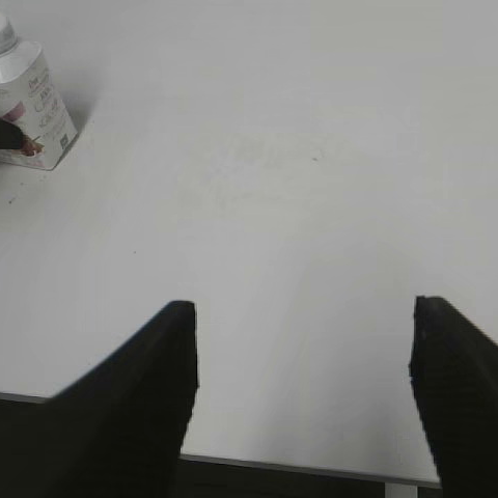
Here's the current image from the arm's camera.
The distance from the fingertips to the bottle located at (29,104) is 0.378 m.
